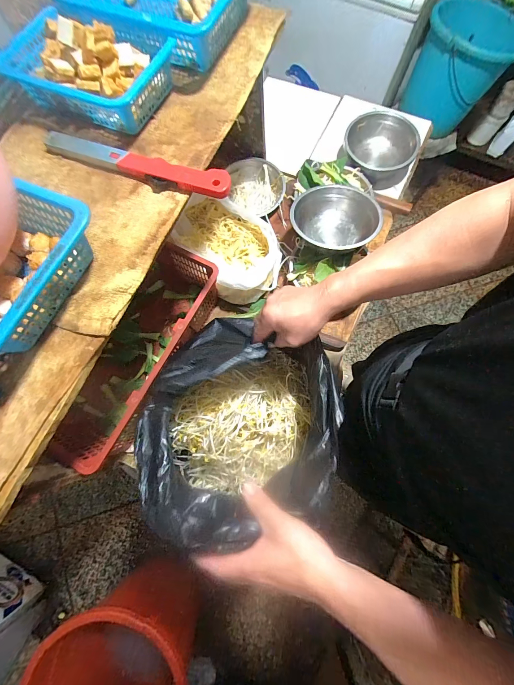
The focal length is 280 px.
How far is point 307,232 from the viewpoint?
64.6 cm

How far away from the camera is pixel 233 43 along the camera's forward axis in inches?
18.85

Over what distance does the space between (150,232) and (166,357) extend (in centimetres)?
24.1

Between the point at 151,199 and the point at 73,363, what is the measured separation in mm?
244

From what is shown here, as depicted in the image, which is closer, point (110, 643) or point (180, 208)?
point (180, 208)

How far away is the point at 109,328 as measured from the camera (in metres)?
0.351

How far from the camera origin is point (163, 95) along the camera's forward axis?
44.9 centimetres

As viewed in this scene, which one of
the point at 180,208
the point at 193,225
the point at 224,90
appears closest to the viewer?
the point at 180,208

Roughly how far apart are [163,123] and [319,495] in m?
0.587

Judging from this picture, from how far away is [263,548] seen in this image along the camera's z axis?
12.72 inches

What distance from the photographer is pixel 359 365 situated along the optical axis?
88.4 centimetres

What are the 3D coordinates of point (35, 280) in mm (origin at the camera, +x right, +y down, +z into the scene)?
(-229, -64, 293)

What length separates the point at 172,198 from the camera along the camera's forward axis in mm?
396

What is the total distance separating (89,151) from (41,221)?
0.440 ft

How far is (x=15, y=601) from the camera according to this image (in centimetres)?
102.5

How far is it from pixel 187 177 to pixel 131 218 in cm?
9.4

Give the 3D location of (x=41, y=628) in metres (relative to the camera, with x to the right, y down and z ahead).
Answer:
(-0.902, 1.197, 1.183)

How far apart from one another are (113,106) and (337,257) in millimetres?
473

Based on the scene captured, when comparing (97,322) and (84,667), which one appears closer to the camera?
(97,322)

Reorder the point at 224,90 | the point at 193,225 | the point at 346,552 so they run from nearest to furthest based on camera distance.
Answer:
1. the point at 346,552
2. the point at 224,90
3. the point at 193,225

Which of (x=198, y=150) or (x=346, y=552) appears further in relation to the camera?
(x=198, y=150)

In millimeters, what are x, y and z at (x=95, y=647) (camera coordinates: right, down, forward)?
(-560, 1058, 980)

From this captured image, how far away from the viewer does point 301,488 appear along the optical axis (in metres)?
0.403
